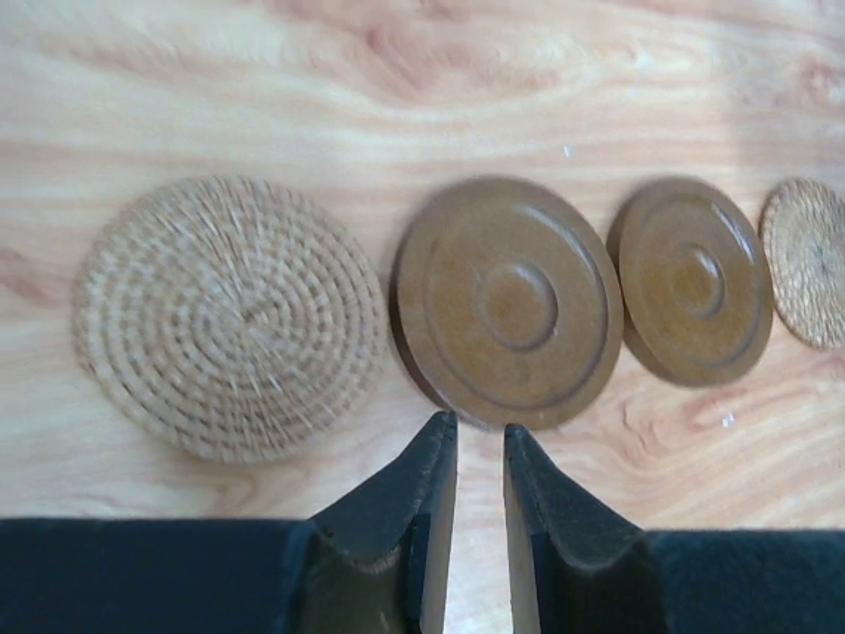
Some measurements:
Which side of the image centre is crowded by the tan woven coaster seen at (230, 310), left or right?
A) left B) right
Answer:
A
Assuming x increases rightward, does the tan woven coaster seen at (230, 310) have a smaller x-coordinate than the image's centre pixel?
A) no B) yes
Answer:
B
